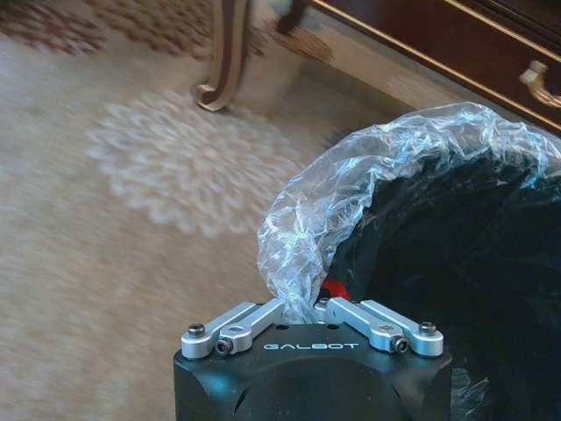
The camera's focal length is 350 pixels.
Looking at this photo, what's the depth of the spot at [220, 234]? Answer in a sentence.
It's about 60.8 cm away.
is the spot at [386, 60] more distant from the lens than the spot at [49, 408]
Yep
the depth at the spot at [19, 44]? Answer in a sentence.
The camera is 74.3 cm from the spot at [19, 44].
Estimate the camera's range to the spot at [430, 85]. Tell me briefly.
160.1 cm from the camera.
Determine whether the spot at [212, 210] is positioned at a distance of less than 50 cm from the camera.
Nope
